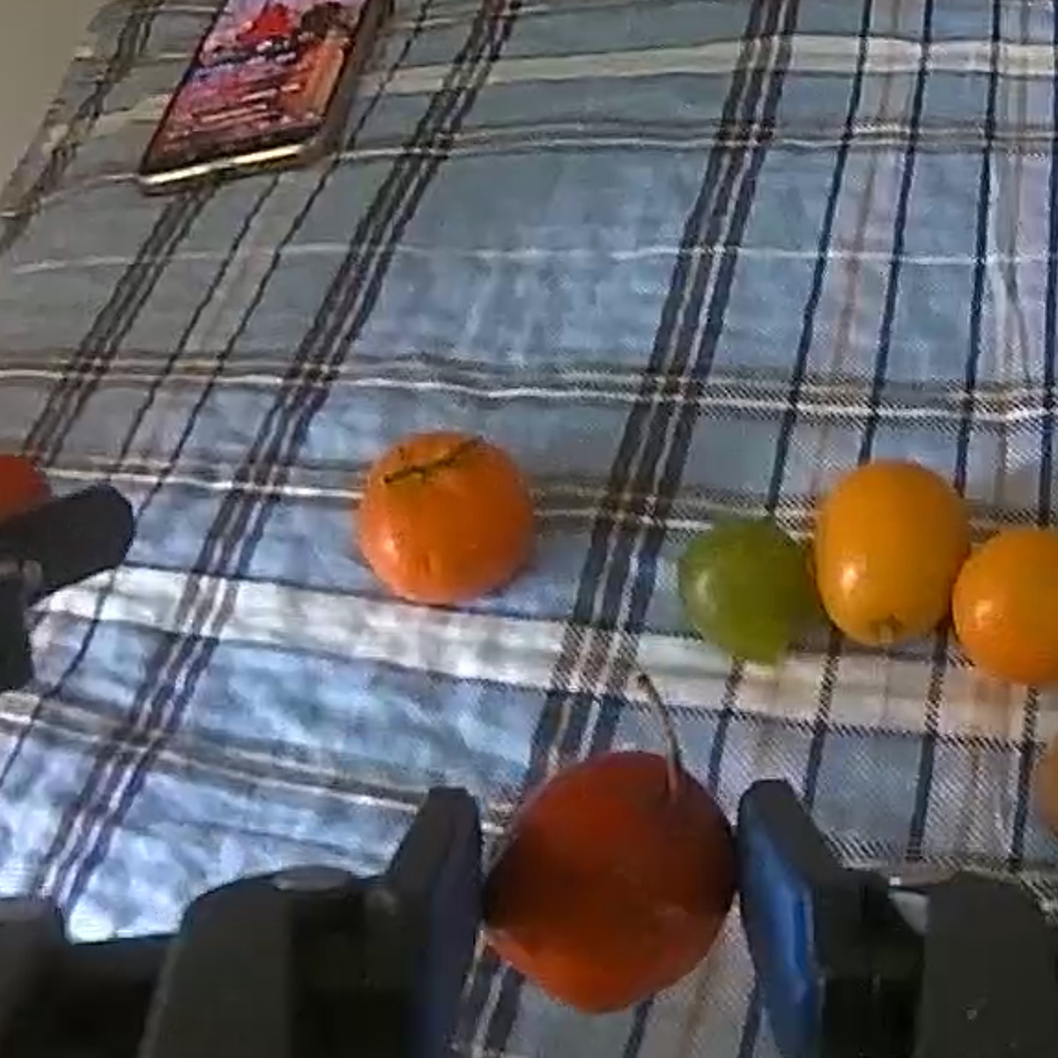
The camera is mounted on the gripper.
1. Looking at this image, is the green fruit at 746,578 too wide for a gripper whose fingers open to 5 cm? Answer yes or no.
no
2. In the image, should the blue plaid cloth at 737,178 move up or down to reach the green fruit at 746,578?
down
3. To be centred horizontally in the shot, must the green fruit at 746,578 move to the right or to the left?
left
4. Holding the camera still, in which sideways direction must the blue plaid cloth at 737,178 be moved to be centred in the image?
left
